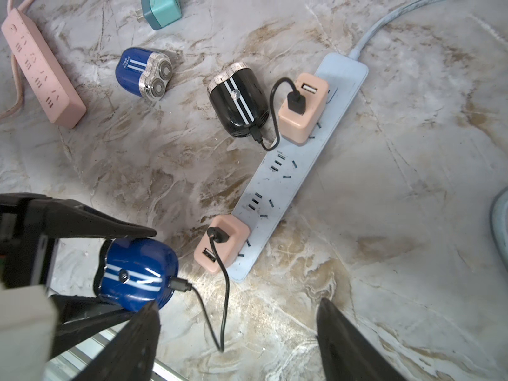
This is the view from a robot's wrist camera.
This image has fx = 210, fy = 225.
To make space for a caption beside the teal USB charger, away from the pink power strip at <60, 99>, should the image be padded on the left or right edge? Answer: right
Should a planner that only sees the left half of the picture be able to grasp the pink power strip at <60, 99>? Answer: yes
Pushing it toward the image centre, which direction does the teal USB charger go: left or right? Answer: right
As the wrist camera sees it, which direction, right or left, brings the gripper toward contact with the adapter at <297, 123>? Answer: right
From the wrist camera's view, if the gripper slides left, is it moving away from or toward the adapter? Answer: away from
